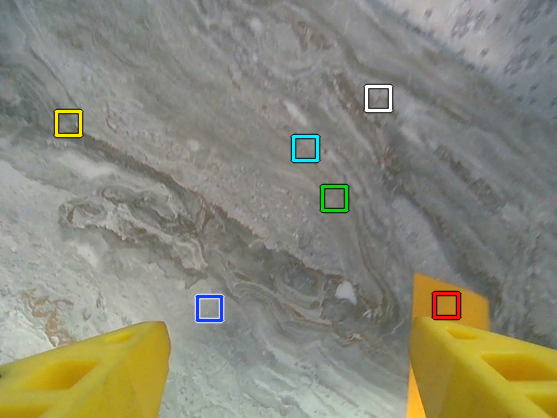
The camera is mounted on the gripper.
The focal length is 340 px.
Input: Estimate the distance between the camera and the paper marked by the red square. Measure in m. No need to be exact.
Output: 0.34 meters
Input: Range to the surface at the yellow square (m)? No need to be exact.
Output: 0.25 meters
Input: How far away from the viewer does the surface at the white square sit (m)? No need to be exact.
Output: 0.41 meters
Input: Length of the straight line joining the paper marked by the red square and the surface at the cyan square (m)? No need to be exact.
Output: 0.21 meters
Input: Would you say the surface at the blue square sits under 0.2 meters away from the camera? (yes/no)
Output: no
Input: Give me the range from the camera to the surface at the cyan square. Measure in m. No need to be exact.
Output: 0.33 meters
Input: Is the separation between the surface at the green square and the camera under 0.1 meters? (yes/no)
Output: no
